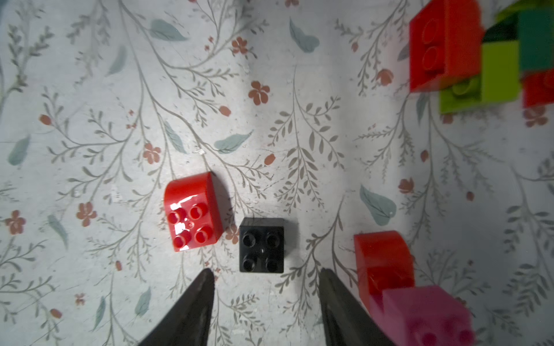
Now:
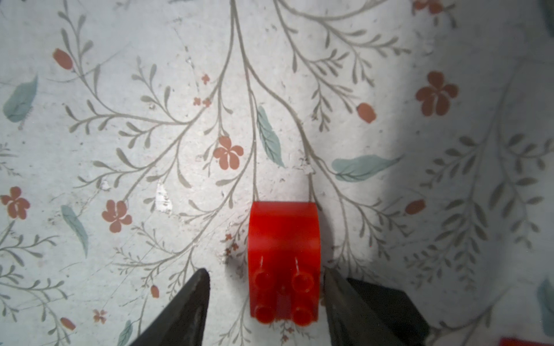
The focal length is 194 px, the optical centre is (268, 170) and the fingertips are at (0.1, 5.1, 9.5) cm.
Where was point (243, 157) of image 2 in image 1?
[161, 153]
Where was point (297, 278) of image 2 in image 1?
[192, 210]
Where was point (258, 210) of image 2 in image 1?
[173, 183]
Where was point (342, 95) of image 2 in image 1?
[209, 104]
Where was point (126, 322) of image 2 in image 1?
[100, 298]
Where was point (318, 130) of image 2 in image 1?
[201, 127]
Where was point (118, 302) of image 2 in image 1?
[93, 283]
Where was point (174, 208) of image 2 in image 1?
[123, 198]
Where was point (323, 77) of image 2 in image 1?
[196, 97]
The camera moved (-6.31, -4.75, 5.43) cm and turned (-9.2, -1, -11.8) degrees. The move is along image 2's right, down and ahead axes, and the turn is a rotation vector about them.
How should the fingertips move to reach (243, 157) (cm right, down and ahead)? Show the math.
In image 1: (161, 153)
Lens distortion: small
Without the rotation = (161, 153) rotated by (9.2, 1, 11.8) degrees = (171, 99)
Parallax in x = 171 - 243 = -72 px
Pixels from centre = 171 - 268 = -97 px
Depth = (focal length * move right - pixels from centre * move ahead) / parallax = (194 * (-6.31) - (-97) * 5.43) / (-72) = (-1224.14 - (-526.71)) / (-72) = -697.43 / (-72) = 9.7 cm
Right of the camera = (x - centre x) * depth / focal length = (243 - 268) * 9.7 / 194 = -1.2 cm
Down from the camera = (y - centre y) * depth / focal length = (157 - 170) * 9.7 / 194 = -0.7 cm
Offset = (right, down, depth) - fingertips = (-1.2, -0.7, 9.7) - (0.1, 5.1, 9.5) = (-1.3, -5.8, 0.2) cm
Would closing now pinch that exact spot? no
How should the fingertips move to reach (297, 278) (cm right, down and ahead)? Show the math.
In image 1: (192, 210)
Lens distortion: small
Without the rotation = (192, 210) rotated by (9.2, 1, 11.8) degrees = (194, 163)
Parallax in y = 163 - 278 = -115 px
Pixels from centre = 163 - 170 = -7 px
Depth = (focal length * move down - pixels from centre * move ahead) / parallax = (194 * (-4.75) - (-7) * 5.43) / (-115) = (-921.5 - (-38.01)) / (-115) = -883.49 / (-115) = 7.7 cm
Right of the camera ≈ 1.1 cm
Down from the camera ≈ 4.0 cm
Offset = (right, down, depth) - fingertips = (1.1, 4.0, 7.7) - (0.1, 5.1, 9.5) = (1.0, -1.1, -1.8) cm
Would closing now pinch that exact spot? maybe
